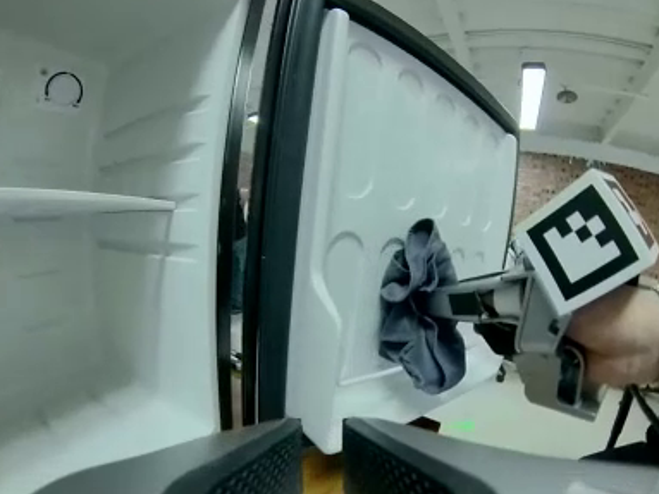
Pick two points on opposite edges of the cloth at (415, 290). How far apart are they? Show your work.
Real size ≈ 16.7 cm
Endpoints: (408, 231), (427, 392)
Apparent size = √((427 - 408)² + (392 - 231)²) = 162 px
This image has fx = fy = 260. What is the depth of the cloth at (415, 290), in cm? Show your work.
Distance from the camera = focal length · real size / apparent size = 260 · 16.7 / 162 = 26.8 cm
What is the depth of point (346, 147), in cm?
20.5
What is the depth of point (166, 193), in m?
0.194
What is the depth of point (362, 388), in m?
0.270
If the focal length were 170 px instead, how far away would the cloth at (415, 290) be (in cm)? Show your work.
Distance from the camera = focal length · real size / apparent size = 170 · 16.7 / 162 = 17.5 cm
